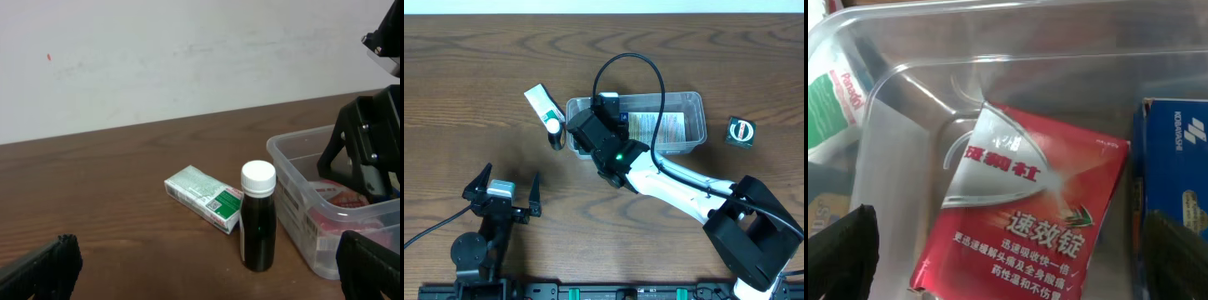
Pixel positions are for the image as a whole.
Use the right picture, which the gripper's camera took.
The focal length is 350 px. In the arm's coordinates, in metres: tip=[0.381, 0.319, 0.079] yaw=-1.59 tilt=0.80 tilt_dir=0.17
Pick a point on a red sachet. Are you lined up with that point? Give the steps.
Red sachet: pixel (1022, 207)
Going straight down, the gripper lands at: (1030, 237)
Gap right in the image ≈ -0.003 m
Gap up in the image ≈ 0.011 m
Image right, in the arm's axes = (cos(yaw), sin(yaw)) = (cos(-1.59), sin(-1.59)) = (-0.019, -1.000)
Image up, in the arm's axes = (-sin(yaw), cos(yaw)) = (1.000, -0.019)
Move = gap right × image right + gap up × image up = -0.003 × (-0.019, -1.000) + 0.011 × (1.000, -0.019) = (0.011, 0.003) m
Target = tip + move = (0.381, 0.319) + (0.011, 0.003) = (0.392, 0.322) m
Length of the move = √(0.011² + 0.003²) = 0.011 m
Lined up (within 0.02 m)? 0.011 < 0.02, so yes
